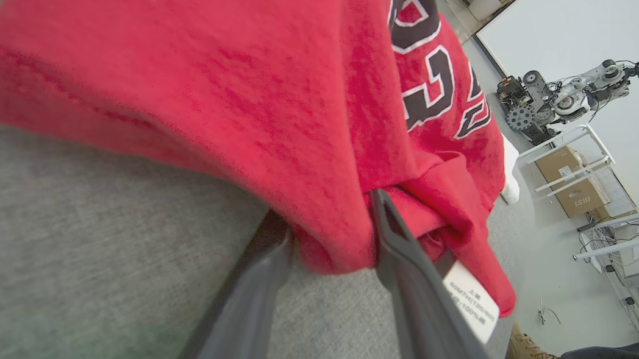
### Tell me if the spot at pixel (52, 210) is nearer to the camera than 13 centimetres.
Yep.

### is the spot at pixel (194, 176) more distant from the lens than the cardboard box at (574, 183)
Nope.

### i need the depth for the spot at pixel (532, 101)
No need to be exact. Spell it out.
Two hundred forty-two centimetres.

